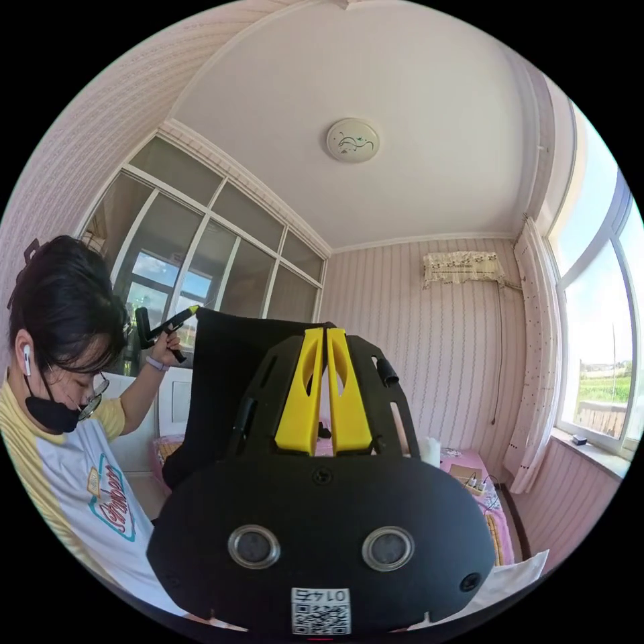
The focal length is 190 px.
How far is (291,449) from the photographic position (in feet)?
0.19

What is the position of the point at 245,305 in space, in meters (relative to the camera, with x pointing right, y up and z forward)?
(-0.878, 0.257, 2.036)

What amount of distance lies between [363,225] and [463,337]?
6.210 ft

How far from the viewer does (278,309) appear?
2.42 m

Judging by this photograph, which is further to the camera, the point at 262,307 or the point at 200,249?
the point at 262,307

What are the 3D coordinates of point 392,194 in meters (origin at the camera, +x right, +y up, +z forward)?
(0.776, 1.474, 1.679)

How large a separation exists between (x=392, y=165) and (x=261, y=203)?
60.91 inches

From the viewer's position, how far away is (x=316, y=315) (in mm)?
2850

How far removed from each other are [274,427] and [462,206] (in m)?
2.55

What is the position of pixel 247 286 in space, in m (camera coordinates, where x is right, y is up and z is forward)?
(-0.867, 0.474, 2.030)

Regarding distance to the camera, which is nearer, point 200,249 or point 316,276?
point 200,249

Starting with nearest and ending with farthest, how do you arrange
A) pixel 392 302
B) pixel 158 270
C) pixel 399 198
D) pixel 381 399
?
1. pixel 381 399
2. pixel 158 270
3. pixel 399 198
4. pixel 392 302

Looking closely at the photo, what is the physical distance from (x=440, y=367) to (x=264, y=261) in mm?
2384

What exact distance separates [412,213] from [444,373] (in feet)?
6.22

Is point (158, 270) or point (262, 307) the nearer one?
point (158, 270)

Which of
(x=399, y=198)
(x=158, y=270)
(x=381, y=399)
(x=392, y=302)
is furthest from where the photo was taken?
(x=392, y=302)

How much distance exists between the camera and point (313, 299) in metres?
2.89

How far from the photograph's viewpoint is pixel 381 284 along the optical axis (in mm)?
2414

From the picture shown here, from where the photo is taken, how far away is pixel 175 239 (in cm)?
132.8

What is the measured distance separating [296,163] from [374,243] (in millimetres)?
1583

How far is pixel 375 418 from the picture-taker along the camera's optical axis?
0.211 ft

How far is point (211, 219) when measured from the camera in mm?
1542

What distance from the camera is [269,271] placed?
2224 mm
